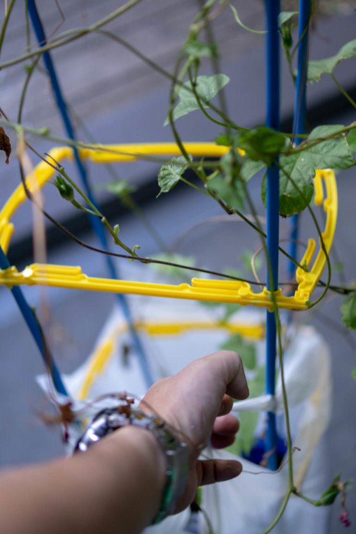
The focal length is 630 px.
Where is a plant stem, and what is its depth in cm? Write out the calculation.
Position in the image: (97, 212)
Edges: (47, 154), (133, 256)
Apparent span = √((133 − 47)² + (256 − 154)²) = 133 px
Real span ≈ 10.7 cm
Distance = focal length × real span ÷ apparent span = 630 × 10.7 ÷ 133 = 50.7 cm
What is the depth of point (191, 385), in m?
0.49
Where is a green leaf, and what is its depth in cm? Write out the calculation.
Position in the image: (202, 92)
Edges: (164, 121), (224, 74)
Apparent span = √((224 − 164)² + (121 − 74)²) = 76 px
Real span ≈ 6.2 cm
Distance = focal length × real span ÷ apparent span = 630 × 6.2 ÷ 76 = 51.4 cm
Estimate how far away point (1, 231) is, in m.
0.61
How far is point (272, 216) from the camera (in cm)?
50.5
